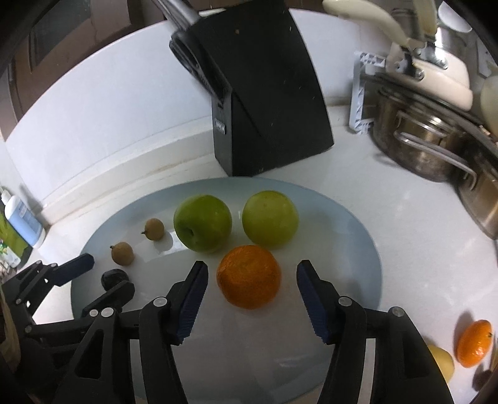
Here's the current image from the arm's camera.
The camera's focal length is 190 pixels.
Input: Pushing the dark wrinkled fruit at (114, 277) from its right side in the image, would it travel toward the edge or the middle of the photo?
Output: The edge
Input: Counting sideways only, which of the dark wrinkled fruit at (114, 277) or the black knife block at (265, 93) sits farther from the right side of the frame?
Output: The dark wrinkled fruit
Input: Switching sharp focus from the black knife block at (265, 93) to the orange at (249, 276), should the focus distance move farther or nearer?
Output: Nearer
